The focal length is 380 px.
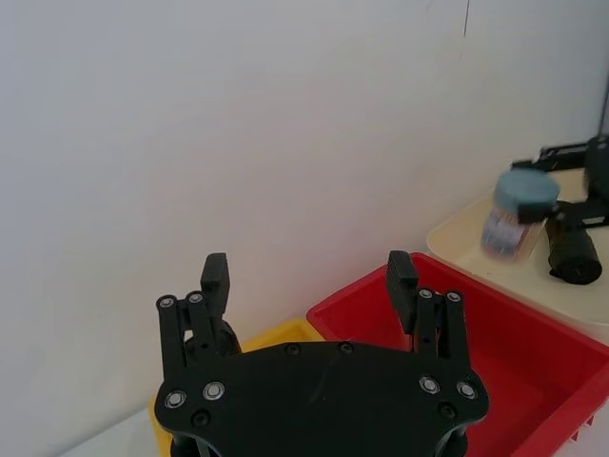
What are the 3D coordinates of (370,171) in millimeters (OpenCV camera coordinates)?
(85, -74, 479)

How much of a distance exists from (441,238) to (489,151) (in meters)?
0.178

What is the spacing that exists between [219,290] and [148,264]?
24.9 centimetres

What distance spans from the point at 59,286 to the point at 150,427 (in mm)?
187

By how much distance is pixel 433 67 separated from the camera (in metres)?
0.466

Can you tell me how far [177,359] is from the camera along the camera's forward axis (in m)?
0.129

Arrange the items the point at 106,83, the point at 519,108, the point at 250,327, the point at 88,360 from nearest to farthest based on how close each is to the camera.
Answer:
the point at 106,83
the point at 88,360
the point at 250,327
the point at 519,108

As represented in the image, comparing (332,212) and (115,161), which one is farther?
(332,212)

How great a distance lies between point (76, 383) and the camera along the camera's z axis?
1.251 feet

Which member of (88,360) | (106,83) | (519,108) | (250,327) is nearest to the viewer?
(106,83)

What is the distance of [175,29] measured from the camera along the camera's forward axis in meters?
0.311

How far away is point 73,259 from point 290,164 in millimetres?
232

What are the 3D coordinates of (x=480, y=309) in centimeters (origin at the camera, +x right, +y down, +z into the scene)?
(19.7, 8.9, 41.5)

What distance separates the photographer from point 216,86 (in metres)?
0.345

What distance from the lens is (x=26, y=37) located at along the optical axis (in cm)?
26.7

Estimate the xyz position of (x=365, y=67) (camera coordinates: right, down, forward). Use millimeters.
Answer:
(70, -182, 418)

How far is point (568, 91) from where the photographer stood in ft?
2.080

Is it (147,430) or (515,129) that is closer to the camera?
(147,430)

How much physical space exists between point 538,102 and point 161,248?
614 mm

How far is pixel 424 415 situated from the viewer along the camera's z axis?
9.8cm

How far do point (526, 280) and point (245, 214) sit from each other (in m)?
0.423

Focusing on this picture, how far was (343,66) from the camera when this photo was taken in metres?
0.403
